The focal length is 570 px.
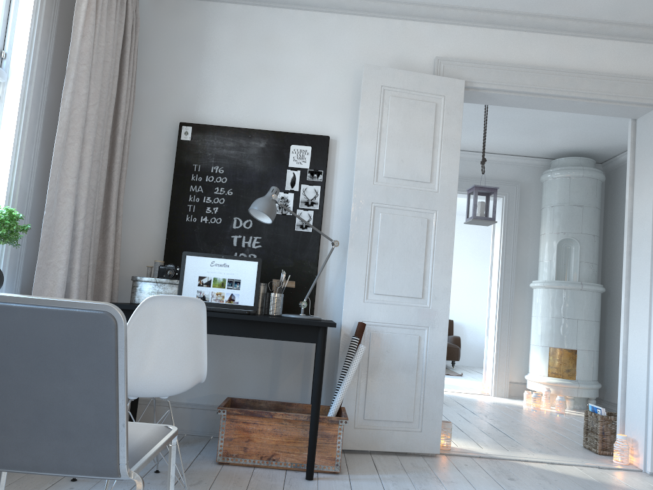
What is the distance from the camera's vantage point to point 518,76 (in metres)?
3.65

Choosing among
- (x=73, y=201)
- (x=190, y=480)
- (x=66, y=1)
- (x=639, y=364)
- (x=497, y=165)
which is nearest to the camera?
(x=190, y=480)

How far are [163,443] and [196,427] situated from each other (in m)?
2.11

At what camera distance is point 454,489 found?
277cm

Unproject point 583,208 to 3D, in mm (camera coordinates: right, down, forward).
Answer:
(2784, -510, 6132)

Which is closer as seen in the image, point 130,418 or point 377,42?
point 130,418

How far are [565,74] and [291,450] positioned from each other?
2872 mm

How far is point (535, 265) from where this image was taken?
6.65 m

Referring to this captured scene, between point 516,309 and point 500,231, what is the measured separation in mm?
935

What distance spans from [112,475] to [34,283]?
5.60 ft

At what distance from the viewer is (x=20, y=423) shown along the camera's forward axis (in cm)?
115

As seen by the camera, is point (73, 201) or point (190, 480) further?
point (73, 201)

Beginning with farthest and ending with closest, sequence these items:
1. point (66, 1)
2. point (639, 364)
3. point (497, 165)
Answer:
point (497, 165)
point (639, 364)
point (66, 1)

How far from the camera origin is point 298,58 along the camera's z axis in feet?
12.0

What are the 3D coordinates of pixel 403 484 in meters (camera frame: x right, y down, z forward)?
(0.38, 1.13, 2.78)

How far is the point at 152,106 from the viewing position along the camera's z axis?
3619mm

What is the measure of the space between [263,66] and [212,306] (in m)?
1.62

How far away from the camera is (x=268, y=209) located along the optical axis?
303cm

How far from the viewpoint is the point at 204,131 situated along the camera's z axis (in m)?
3.56

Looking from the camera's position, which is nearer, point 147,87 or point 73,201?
point 73,201

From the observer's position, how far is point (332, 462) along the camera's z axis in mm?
2854

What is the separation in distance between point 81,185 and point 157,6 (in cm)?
153

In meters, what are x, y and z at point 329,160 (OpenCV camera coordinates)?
(0.02, -0.61, 3.61)
